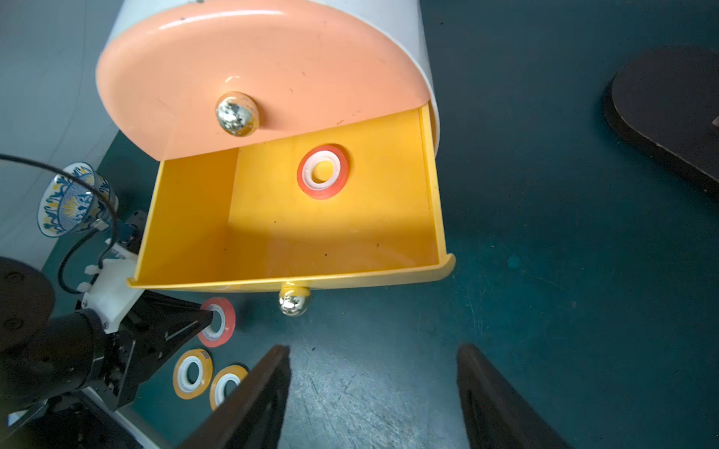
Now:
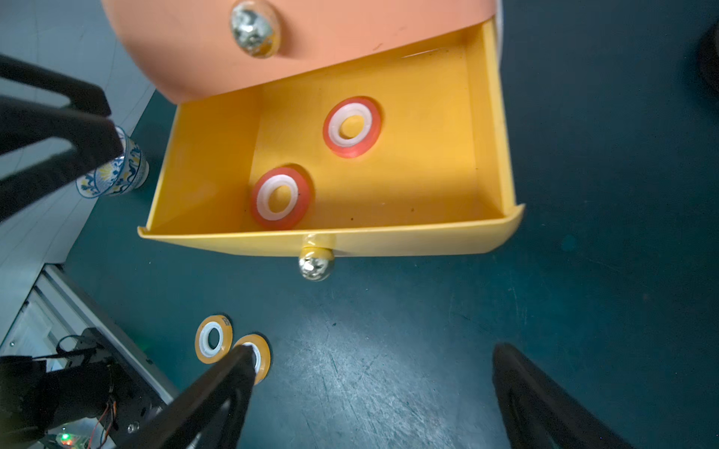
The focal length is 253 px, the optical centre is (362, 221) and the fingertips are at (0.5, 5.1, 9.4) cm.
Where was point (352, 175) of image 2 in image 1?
[325, 215]
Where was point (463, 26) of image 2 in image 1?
[405, 109]
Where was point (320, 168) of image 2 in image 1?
[295, 208]
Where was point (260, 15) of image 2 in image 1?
[241, 107]
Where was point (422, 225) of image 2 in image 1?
[380, 271]
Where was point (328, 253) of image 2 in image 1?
[305, 290]
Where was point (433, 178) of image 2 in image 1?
[395, 216]
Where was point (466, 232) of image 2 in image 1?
[414, 274]
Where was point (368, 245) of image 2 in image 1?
[339, 283]
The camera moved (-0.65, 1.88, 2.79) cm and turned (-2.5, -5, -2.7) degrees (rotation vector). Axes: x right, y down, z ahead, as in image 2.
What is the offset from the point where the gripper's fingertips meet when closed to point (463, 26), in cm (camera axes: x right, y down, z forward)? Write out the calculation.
Match in image 1: (405, 109)
Lens distortion: small
With the camera's turn undone = (405, 109) rotated by (2.5, 5, 2.7) degrees = (435, 96)
Disparity in y = 96 − 26 = 70 px
Pixels from centre = 96 − 221 = -125 px
Depth = (focal length × move down − pixels from centre × move ahead) / disparity = (253 × 1.88 − (-125) × 2.79) / 70 = (475.64 − (-348.75)) / 70 = 824.39 / 70 = 11.8 cm
Right of the camera ≈ 4.7 cm
Down from the camera ≈ -8.5 cm
Offset = (right, down, depth) − fingertips = (4.7, -8.5, 11.8) − (0.5, 5.1, 9.4) = (4.2, -13.6, 2.4) cm
If I closed now, would that point be between the fingertips? no
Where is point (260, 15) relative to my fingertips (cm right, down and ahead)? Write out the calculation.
Match in image 1: (241, 107)
Lens distortion: small
With the camera's turn undone = (241, 107) rotated by (2.5, 5, 2.7) degrees = (270, 93)
Disparity in y = 93 − 15 = 78 px
Pixels from centre = 93 − 221 = -128 px
Depth = (focal length × move down − pixels from centre × move ahead) / disparity = (253 × 1.88 − (-128) × 2.79) / 78 = (475.64 − (-357.12)) / 78 = 832.76 / 78 = 10.7 cm
Right of the camera ≈ -4.4 cm
Down from the camera ≈ -8.1 cm
Offset = (right, down, depth) − fingertips = (-4.4, -8.1, 10.7) − (0.5, 5.1, 9.4) = (-4.9, -13.2, 1.3) cm
If I closed now, would that point be between the fingertips? no
